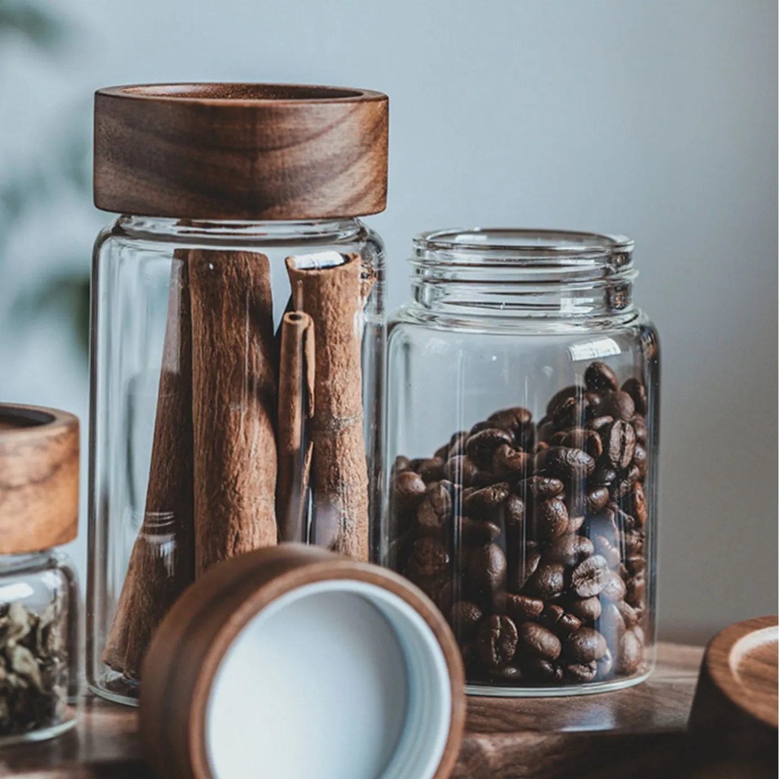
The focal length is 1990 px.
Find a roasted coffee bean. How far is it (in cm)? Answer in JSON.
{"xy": [496, 641], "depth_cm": 44.9}
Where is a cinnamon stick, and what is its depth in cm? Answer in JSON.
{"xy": [162, 497], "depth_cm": 44.0}
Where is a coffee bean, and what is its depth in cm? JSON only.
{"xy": [569, 550], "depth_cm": 44.8}
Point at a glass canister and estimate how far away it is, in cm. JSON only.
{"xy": [227, 341], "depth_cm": 43.0}
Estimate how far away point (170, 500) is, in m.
0.440
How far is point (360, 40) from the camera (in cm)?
56.6
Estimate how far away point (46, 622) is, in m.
0.424
